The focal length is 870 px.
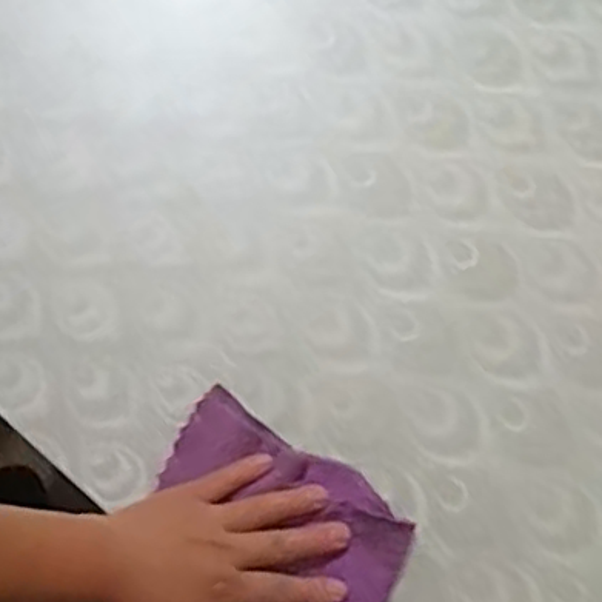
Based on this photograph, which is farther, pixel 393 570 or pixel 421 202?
pixel 421 202

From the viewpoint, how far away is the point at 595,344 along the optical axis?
2.026ft

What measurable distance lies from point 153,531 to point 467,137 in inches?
14.09

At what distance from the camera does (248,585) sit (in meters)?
0.538

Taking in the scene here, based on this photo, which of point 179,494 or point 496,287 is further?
point 496,287

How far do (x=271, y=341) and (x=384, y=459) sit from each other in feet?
0.364

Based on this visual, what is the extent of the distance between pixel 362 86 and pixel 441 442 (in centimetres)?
26.9

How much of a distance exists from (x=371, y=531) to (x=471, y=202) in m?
0.243

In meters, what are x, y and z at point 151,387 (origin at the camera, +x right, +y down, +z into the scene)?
(-0.105, 0.060, 0.602)

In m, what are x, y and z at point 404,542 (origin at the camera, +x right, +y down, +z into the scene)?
(0.065, 0.155, 0.572)

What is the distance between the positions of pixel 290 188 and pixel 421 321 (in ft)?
0.446

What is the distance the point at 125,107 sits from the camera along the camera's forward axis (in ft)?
2.161

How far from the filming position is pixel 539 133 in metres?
0.655

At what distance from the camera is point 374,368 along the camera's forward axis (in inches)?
24.02

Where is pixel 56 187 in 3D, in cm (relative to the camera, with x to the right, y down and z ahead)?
(-18.2, -8.5, 63.1)

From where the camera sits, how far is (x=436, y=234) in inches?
24.89

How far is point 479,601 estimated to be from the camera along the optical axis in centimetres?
58.0

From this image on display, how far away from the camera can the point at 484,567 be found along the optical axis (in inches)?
23.08

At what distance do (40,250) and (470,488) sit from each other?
0.341 m

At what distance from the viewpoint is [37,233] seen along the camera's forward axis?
619mm

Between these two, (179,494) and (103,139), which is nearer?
(179,494)
